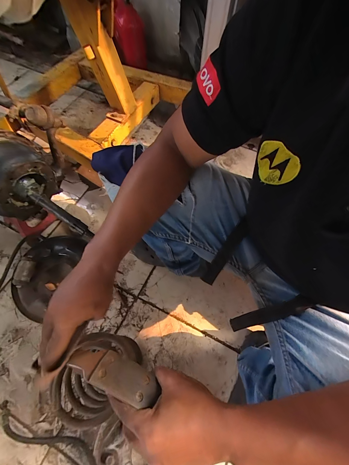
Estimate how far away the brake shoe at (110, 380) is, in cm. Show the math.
Edges: (73, 353), (158, 398)
Real size parallel to the image plane ≈ 11.6 cm
Size in pixels = sqrt((158 - 73)^2 + (398 - 353)^2) = 96 px
Focal length ≈ 210 px
Depth = focal length * real size / size in pixels = 210 * 11.6 / 96 = 25.4 cm
